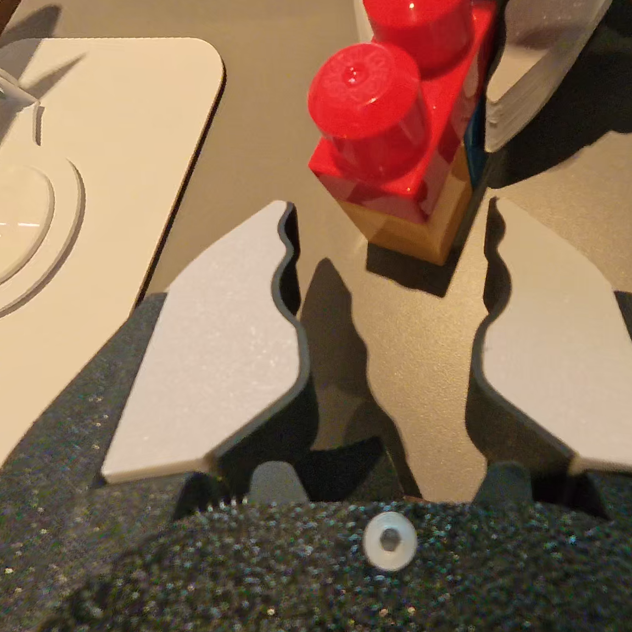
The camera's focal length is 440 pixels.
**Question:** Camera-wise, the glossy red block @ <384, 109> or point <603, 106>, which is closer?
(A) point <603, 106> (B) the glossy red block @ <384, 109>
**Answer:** B

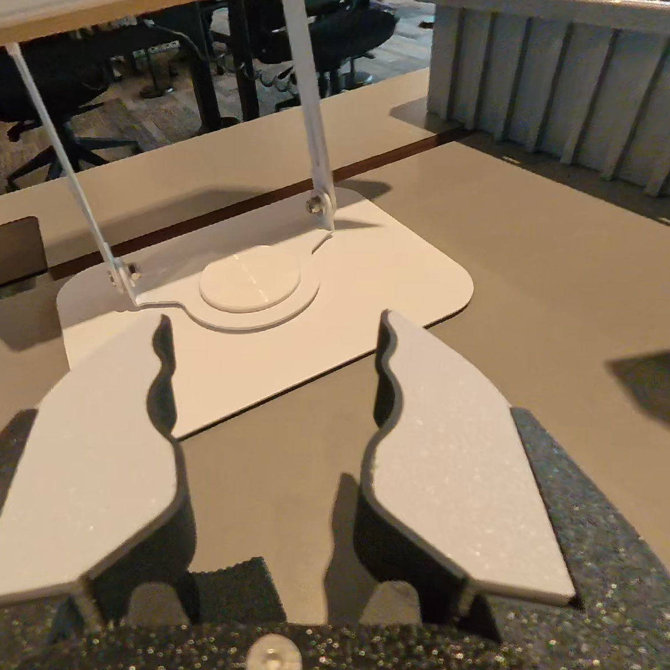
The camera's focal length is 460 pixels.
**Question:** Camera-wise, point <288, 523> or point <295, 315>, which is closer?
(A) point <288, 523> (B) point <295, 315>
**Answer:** A

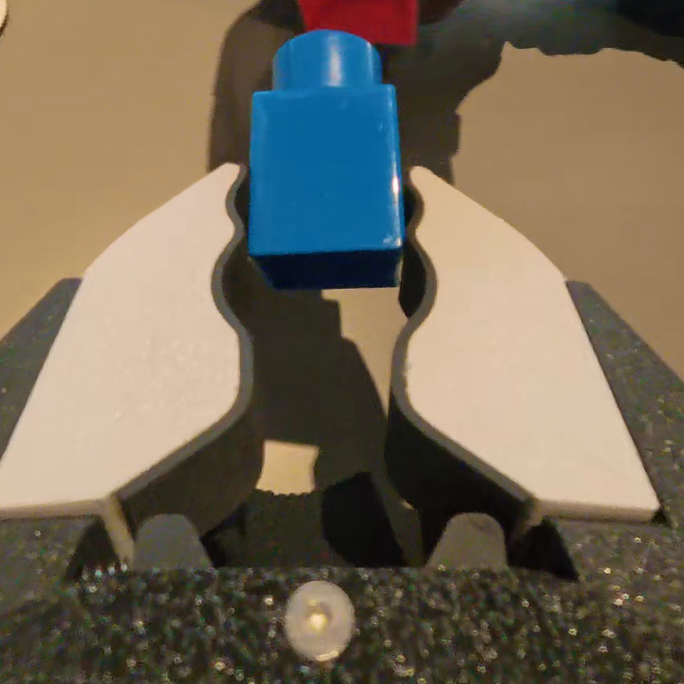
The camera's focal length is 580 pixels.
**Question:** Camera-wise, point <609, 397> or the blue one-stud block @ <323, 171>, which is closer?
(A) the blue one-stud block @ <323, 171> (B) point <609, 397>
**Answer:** B

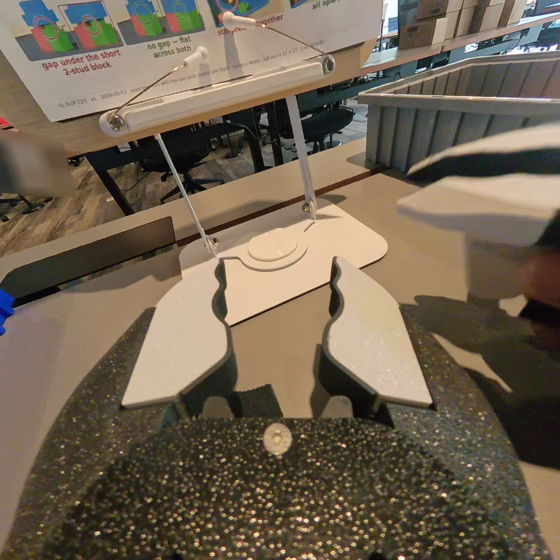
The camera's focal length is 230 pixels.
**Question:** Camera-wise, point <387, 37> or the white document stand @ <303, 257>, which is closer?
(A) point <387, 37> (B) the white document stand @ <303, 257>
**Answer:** B

